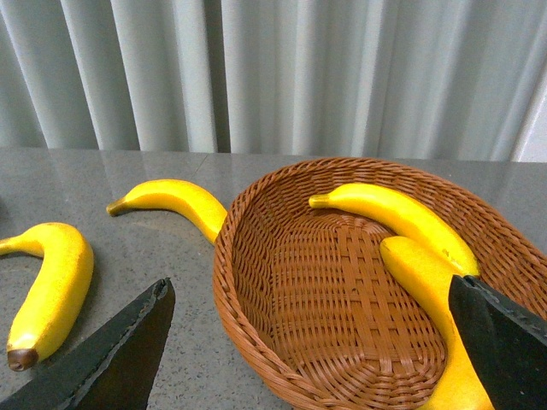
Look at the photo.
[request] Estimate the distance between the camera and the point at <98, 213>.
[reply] 44 cm.
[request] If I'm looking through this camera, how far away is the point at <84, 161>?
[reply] 60 cm.
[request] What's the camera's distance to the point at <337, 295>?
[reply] 30 cm.
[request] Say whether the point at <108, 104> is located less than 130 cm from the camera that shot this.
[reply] Yes.
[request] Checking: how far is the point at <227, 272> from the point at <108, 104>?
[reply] 52 cm.
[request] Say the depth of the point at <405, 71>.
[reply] 58 cm.
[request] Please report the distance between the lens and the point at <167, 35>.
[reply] 59 cm.
